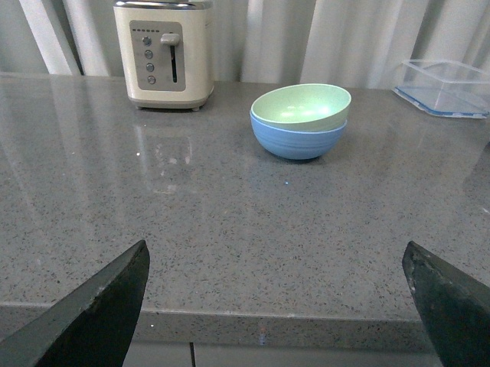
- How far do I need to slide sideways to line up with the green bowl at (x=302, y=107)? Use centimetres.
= right by 8.1
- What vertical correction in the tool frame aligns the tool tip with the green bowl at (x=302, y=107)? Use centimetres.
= down by 6.0
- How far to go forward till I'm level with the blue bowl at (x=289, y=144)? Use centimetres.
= 29.1
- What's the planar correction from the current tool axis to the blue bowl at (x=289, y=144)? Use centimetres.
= right by 4.9; down by 7.9
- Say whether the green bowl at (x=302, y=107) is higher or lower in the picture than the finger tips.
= higher
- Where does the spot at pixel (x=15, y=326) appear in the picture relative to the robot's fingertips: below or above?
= below
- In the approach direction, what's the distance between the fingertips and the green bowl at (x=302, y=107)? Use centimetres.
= 39.9
